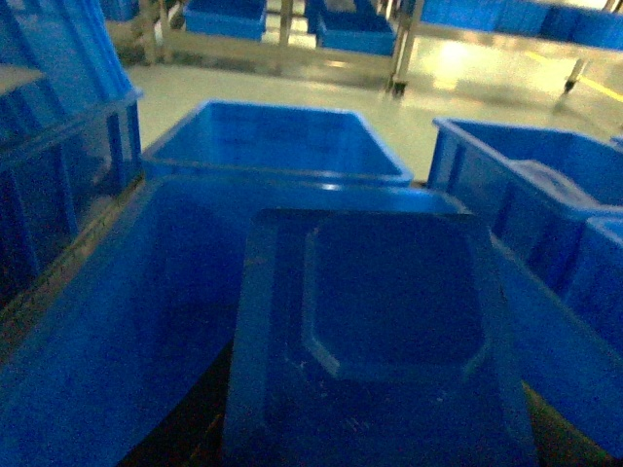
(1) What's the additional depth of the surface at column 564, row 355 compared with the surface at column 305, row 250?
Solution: Around 19.5 cm
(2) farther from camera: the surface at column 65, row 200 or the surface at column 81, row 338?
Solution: The surface at column 65, row 200
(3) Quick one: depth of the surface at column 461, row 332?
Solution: Around 6.4 cm
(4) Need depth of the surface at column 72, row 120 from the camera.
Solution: Around 52.9 cm
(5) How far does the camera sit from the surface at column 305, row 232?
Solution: Around 7.1 cm
